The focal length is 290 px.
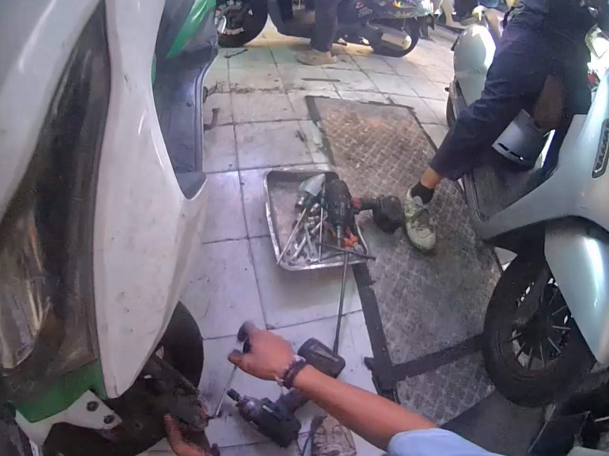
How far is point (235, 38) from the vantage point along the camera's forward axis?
174.5 cm

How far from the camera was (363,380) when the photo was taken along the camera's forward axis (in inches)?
27.38

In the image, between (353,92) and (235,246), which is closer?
(235,246)

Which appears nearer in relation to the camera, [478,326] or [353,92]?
[478,326]

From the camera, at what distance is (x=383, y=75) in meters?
1.798

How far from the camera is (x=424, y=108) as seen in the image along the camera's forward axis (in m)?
1.595

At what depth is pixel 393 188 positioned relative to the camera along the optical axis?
3.679 feet

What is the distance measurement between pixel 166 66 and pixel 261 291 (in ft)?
2.289

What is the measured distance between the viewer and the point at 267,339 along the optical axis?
1.673 ft

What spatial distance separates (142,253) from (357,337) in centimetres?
71.5

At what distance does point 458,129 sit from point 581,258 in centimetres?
58.2

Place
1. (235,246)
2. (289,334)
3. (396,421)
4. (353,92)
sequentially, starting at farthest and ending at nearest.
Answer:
(353,92), (235,246), (289,334), (396,421)

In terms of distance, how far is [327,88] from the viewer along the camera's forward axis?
153.3 cm

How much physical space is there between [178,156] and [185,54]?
14.75 inches

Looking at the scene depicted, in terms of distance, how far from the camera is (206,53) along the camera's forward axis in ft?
2.380

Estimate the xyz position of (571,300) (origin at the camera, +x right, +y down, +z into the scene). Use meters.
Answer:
(0.592, 0.170, 0.427)

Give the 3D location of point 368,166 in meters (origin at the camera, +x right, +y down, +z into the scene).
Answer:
(0.270, -0.258, 1.183)

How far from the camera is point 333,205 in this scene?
0.901 meters

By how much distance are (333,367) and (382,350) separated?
0.168 metres

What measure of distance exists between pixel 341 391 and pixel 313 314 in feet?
1.314

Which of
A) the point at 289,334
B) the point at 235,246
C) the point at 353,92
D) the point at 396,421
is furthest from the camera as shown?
the point at 353,92

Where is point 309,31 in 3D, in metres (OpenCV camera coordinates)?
(0.018, -1.357, 1.686)
